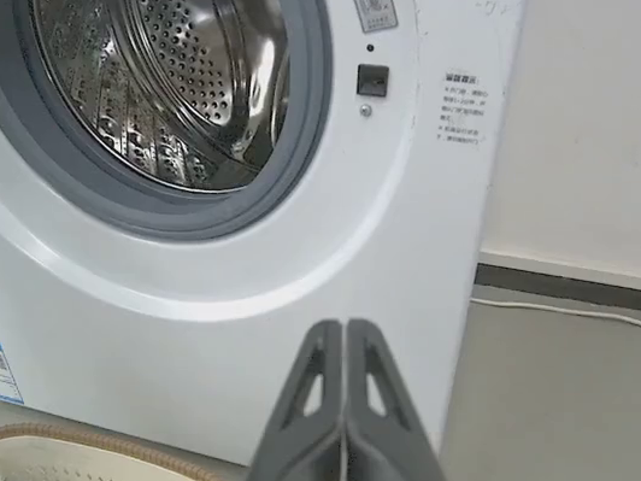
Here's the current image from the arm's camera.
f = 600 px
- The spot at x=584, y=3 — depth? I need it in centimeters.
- 81.7 centimeters
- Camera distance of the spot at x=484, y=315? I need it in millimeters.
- 1000 millimeters
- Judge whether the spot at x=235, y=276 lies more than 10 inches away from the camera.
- yep
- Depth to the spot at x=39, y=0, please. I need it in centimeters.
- 58.3 centimeters
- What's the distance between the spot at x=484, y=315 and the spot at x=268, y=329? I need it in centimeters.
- 55.8 centimeters
